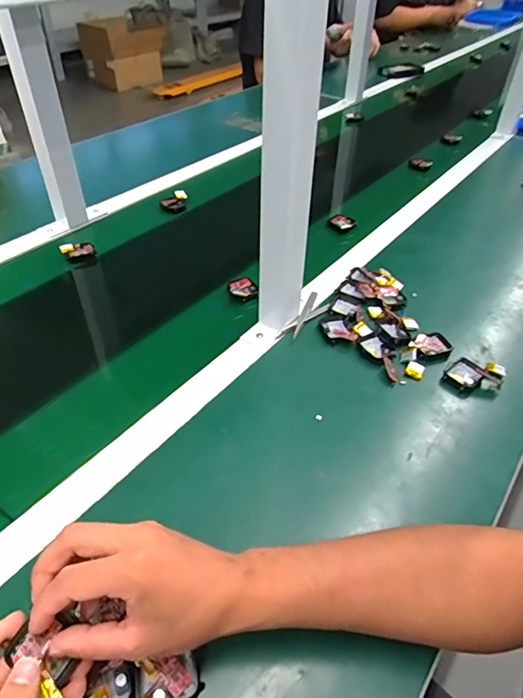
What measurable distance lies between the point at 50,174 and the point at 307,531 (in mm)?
643

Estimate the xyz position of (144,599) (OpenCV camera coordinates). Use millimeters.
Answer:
(-70, 150, 285)

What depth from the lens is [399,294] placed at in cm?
65.0

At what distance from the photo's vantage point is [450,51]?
2.038 meters

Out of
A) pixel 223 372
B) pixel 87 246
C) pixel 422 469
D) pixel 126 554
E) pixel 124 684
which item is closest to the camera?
pixel 126 554

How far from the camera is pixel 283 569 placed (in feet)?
1.074

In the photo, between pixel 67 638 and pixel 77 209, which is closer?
pixel 67 638

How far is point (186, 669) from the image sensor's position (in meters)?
0.332

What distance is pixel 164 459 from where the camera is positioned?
0.469m

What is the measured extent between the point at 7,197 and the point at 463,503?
940 millimetres

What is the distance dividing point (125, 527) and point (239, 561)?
0.083 metres

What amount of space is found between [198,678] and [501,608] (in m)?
0.214

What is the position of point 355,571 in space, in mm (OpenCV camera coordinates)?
(66, 156, 332)

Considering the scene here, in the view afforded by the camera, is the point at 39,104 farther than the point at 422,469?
Yes

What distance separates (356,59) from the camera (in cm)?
122.9

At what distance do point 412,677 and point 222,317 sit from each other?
0.465 metres

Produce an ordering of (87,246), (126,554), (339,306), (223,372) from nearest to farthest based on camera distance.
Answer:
(126,554)
(223,372)
(339,306)
(87,246)

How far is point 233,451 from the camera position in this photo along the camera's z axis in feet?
1.574

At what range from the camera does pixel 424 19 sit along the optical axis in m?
1.902

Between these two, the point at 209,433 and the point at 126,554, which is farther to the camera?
the point at 209,433

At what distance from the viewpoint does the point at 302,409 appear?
0.519 meters

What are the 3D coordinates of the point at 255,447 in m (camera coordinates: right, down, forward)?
(-0.006, 0.100, 0.482)

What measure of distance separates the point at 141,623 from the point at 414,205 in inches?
52.38
